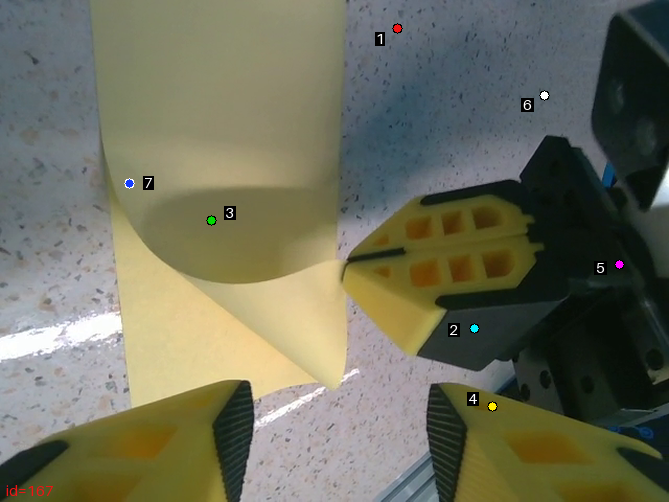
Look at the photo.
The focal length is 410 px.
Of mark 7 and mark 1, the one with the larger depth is mark 1.
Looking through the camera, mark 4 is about 0.075 m away.
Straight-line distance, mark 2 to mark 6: 0.277 m.
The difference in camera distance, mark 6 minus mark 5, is 0.204 m.
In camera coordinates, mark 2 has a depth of 0.133 m.
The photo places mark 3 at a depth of 0.150 m.
